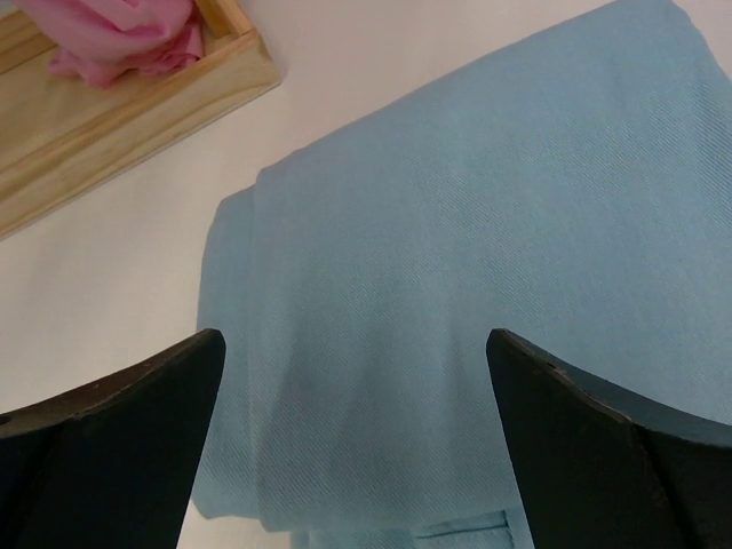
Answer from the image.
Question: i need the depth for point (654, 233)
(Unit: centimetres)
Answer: 20.4

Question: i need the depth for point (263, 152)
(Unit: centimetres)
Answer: 40.5

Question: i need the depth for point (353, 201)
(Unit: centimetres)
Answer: 23.3

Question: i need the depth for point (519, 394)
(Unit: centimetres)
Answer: 12.3

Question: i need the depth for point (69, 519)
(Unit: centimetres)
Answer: 7.1

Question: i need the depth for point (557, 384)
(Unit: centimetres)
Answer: 9.9

